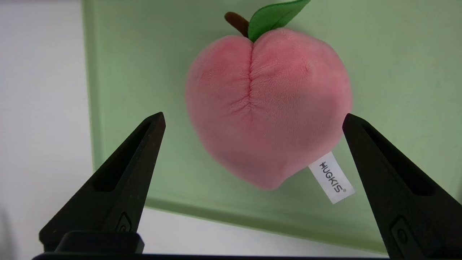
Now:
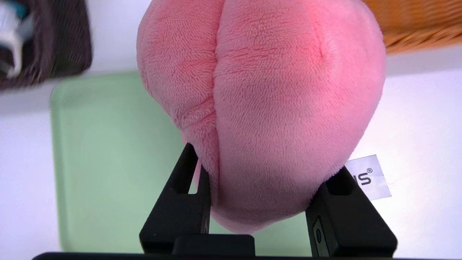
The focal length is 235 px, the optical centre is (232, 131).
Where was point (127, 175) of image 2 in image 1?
[181, 106]
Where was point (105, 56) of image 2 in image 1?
out of view
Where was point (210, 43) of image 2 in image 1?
moved
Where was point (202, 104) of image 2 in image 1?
moved
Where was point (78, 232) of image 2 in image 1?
hidden
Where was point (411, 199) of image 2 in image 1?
out of view
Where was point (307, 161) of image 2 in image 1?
moved
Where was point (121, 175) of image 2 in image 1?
[173, 105]
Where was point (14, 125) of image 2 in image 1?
[34, 20]
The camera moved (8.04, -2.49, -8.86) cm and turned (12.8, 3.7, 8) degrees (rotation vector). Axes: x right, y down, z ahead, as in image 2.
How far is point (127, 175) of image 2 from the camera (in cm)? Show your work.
In image 1: (181, 106)
Lens distortion: small
With the camera's turn undone = (181, 106) rotated by (-12.8, -3.7, -8) degrees = (165, 167)
Disparity in x = 165 − 127 = 38 px
Pixels from centre = 165 − 232 = -67 px
Depth = (focal length × move right − pixels from centre × move ahead) / disparity = (235 × 8.04 − (-67) × (-8.86)) / 38 = (1889.4 − 593.62) / 38 = 1295.78 / 38 = 34.1 cm
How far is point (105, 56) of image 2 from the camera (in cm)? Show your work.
In image 1: out of view, so can't triangulate
Estimated depth ≈ 34.6 cm
